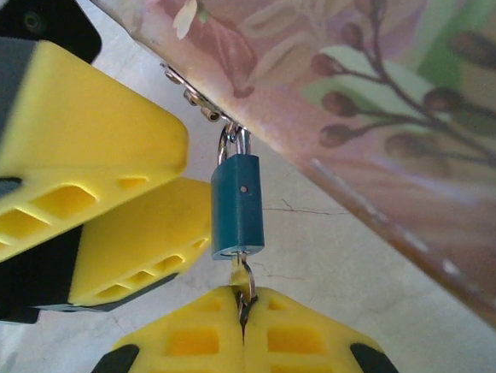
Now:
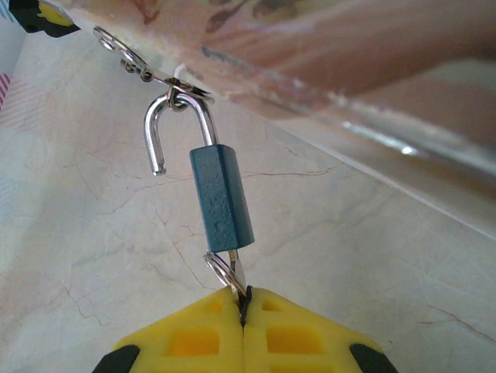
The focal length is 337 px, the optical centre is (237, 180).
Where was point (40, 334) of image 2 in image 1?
[85, 360]
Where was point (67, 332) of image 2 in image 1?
hidden
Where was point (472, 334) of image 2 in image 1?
out of view
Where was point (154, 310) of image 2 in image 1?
hidden
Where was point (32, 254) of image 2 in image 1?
hidden
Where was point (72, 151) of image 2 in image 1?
hidden
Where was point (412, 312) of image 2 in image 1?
out of view
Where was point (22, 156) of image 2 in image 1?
hidden
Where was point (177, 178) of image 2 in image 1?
hidden
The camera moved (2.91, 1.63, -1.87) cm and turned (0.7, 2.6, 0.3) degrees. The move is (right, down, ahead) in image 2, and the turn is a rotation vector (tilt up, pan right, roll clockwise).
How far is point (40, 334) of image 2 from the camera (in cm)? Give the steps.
In image 1: (85, 360)
Lens distortion: small
With the camera's turn undone = (85, 360) rotated by (-0.7, -2.6, -0.3) degrees = (66, 370)
Shift in y = 370 - 334 = 36 px
Pixels from centre = 370 - 180 = 190 px
Depth = (focal length * move down - pixels from centre * move ahead) / shift = (337 * 1.63 - 190 * (-1.87)) / 36 = (549.31 - (-355.3)) / 36 = 904.61 / 36 = 25.1 cm
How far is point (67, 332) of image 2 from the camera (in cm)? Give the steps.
In image 1: hidden, so can't triangulate
Estimated depth ~ 22.0 cm
